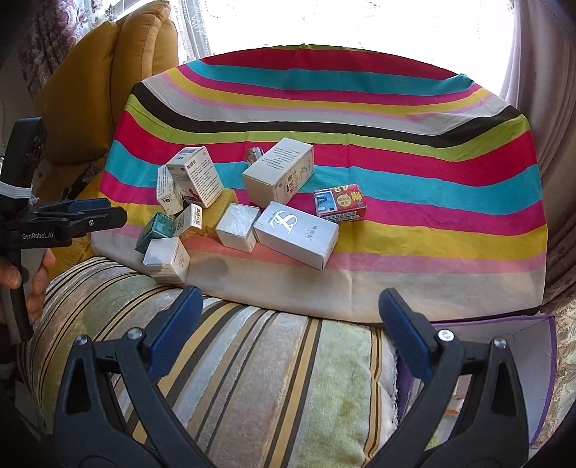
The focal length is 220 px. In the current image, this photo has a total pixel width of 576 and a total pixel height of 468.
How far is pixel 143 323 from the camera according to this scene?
150 mm

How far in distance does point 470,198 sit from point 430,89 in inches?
14.49

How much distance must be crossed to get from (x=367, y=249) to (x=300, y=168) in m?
0.134

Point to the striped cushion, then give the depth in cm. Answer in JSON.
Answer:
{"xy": [252, 360], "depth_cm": 13.6}

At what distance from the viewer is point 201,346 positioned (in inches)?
5.55

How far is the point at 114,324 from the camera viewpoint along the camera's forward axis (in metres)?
0.140

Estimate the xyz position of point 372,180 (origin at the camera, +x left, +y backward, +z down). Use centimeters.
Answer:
(-12.1, -31.5, -6.6)

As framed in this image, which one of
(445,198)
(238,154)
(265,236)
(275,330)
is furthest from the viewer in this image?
(238,154)

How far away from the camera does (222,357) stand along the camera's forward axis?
13.5 centimetres

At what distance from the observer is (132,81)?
337 mm

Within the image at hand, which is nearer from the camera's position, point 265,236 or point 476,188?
point 265,236

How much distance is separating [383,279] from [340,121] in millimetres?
351

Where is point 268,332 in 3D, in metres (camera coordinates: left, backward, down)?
(0.019, -0.167, 0.089)

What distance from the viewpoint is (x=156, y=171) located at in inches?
14.92

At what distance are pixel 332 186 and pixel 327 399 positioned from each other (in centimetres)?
26.4

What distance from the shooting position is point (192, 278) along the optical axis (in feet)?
0.788

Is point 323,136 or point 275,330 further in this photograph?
point 323,136

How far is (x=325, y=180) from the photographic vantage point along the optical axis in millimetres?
319
